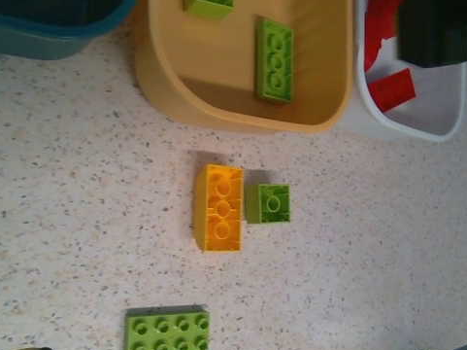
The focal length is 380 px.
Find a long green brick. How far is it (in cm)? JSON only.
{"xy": [167, 334], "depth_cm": 27.0}
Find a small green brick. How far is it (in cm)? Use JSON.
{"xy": [274, 202], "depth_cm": 31.1}
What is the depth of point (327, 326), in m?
0.371
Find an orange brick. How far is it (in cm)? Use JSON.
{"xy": [220, 206], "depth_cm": 28.7}
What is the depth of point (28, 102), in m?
0.231
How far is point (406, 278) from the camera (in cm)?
44.0
